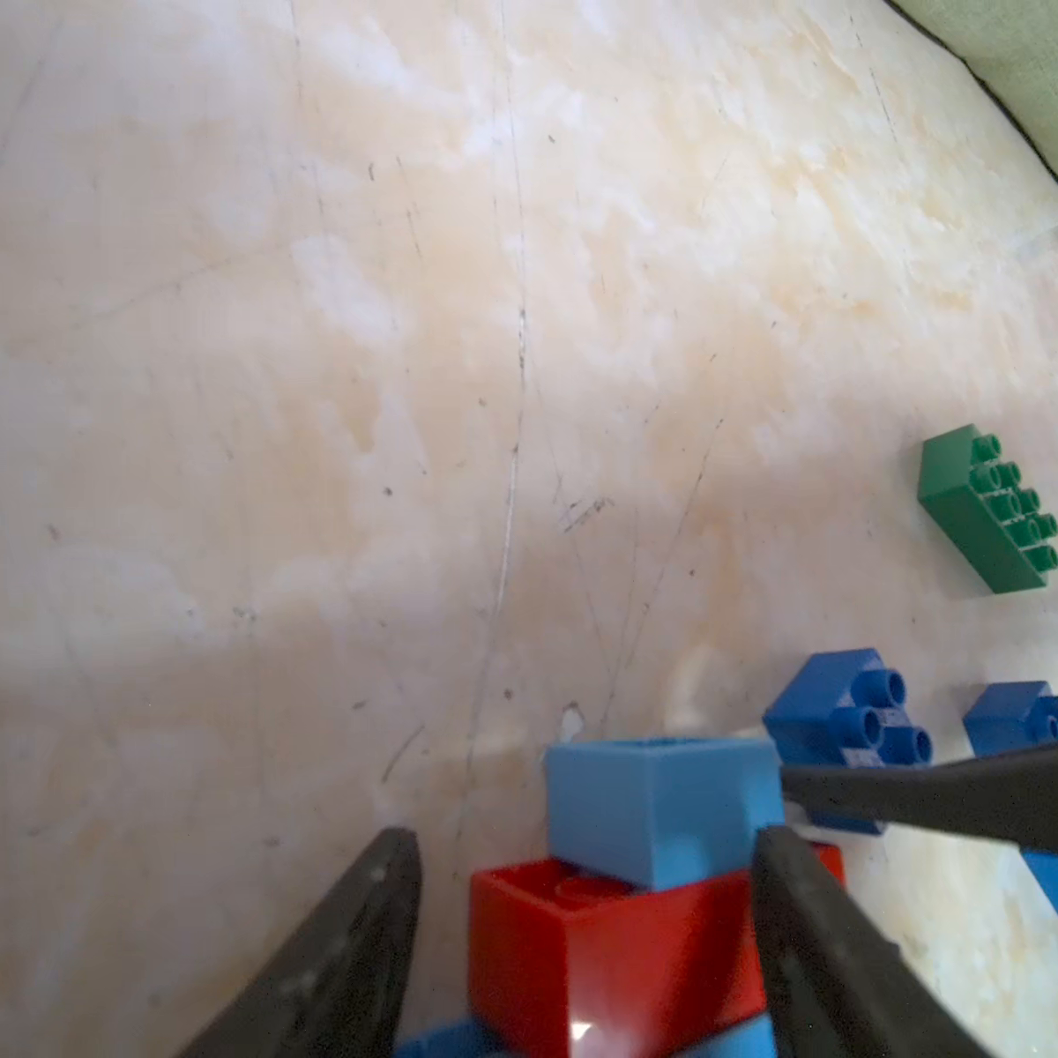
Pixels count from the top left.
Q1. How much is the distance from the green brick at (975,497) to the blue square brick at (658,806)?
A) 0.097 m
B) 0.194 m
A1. B

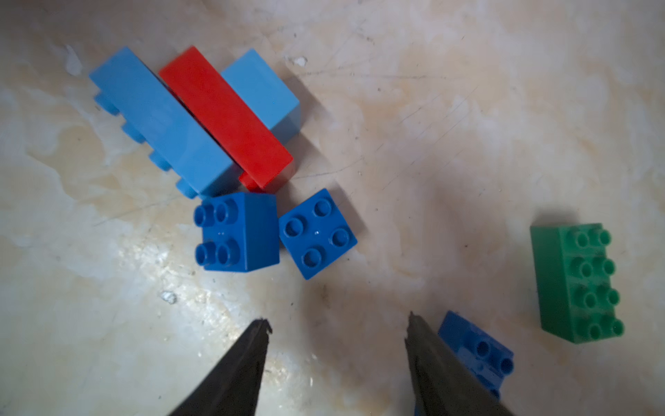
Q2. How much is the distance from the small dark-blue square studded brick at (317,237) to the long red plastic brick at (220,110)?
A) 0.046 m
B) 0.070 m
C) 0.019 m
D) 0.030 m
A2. B

